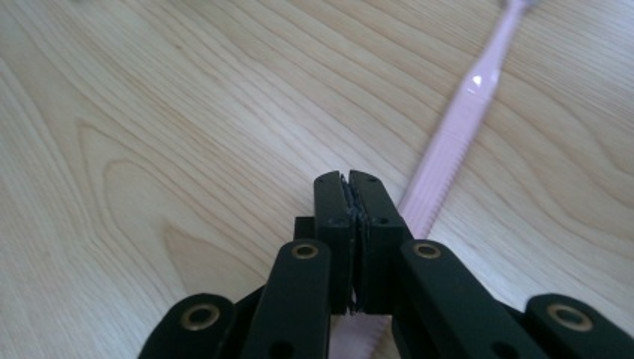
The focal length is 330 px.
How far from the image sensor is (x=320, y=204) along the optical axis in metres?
0.084

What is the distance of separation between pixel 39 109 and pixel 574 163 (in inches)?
8.96

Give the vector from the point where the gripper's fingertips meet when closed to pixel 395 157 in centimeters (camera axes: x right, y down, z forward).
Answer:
(2.1, -1.4, 0.9)

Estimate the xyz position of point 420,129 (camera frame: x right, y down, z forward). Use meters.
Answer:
(0.040, -0.019, 0.124)

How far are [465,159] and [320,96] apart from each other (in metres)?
0.062

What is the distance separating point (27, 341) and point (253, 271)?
8.3cm

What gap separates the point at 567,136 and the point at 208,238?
13.4cm

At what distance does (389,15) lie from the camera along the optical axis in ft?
0.485

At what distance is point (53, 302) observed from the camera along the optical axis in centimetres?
11.7

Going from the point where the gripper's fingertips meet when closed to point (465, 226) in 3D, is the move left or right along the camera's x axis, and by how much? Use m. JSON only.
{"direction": "right", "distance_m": 0.041}

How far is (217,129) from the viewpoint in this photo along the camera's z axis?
13.6 centimetres

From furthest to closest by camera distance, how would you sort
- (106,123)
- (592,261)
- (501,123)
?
(106,123) → (501,123) → (592,261)

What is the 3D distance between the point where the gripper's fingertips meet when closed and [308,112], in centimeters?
4.2

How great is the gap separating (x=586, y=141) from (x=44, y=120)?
0.227 metres

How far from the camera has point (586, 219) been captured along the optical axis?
0.342 ft

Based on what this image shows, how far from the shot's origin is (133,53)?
16.0cm

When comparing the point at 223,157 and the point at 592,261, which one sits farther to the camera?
the point at 223,157

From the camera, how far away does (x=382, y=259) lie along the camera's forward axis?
0.074 m

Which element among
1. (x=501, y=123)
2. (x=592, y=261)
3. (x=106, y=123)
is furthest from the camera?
(x=106, y=123)

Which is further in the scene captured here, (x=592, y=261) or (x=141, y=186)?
(x=141, y=186)

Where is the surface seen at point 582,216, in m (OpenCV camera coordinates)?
(0.087, 0.012, 0.105)

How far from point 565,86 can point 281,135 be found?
11.1cm

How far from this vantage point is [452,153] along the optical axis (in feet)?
0.390

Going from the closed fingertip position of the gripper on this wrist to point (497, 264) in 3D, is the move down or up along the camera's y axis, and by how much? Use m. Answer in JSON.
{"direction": "down", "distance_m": 0.020}

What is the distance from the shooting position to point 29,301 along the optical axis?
118mm

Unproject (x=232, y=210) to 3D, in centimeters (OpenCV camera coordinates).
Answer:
(-3.1, 1.2, 12.2)
